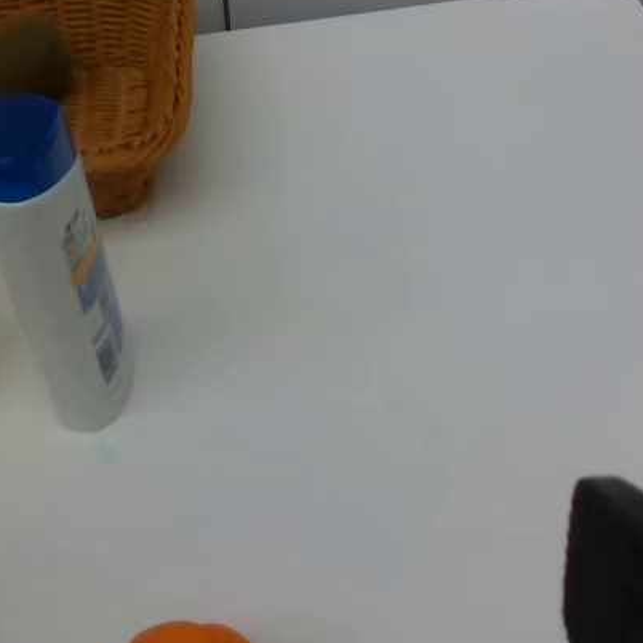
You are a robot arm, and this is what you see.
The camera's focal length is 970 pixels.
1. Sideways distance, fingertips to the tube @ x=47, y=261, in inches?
Left by 2.2 inches.
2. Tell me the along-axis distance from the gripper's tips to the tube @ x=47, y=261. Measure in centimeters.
Roughly 25.6 centimeters.
